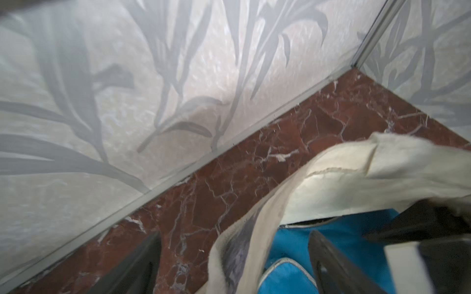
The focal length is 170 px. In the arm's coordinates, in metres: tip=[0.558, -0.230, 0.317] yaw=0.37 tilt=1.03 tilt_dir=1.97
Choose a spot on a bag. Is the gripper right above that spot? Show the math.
Bag: pixel (385, 172)
Spot straight below the gripper: (242, 251)
Offset right in the picture ≈ 0.132 m
Offset up in the picture ≈ 0.051 m
Picture right, in the arm's axes = (cos(yaw), sin(yaw)) = (cos(0.37), sin(0.37)) = (0.932, 0.362)
Picture up, in the arm's axes = (-sin(yaw), cos(yaw)) = (-0.362, 0.932)
Move = offset right · picture right + offset up · picture up = 0.132 · (0.932, 0.362) + 0.051 · (-0.362, 0.932) = (0.105, 0.095) m
Target = tip + move = (0.558, -0.230) + (0.105, 0.095) = (0.663, -0.135) m
Distance to move = √(0.105² + 0.095²) = 0.142 m
Lined up (within 0.02 m)? 0.142 ≥ 0.02, so no
